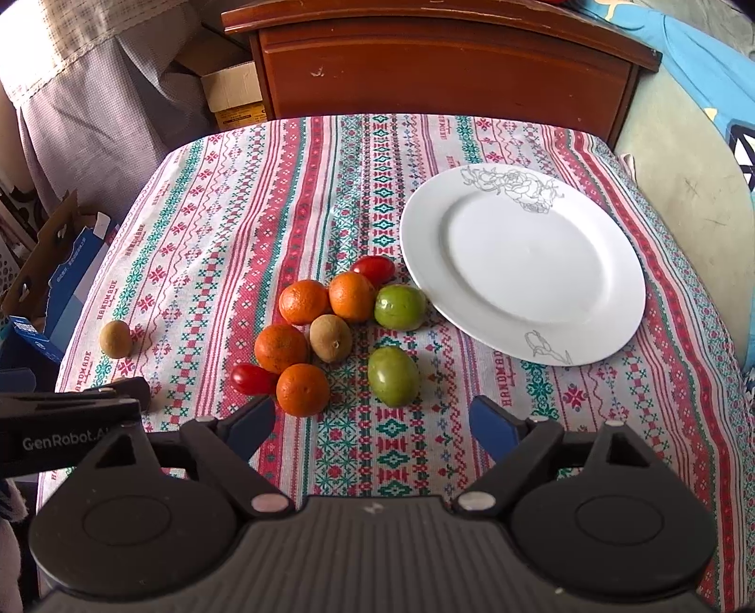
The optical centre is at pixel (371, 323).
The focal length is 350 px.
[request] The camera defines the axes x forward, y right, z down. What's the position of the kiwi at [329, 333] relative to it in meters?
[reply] (0.202, -0.025, 0.009)
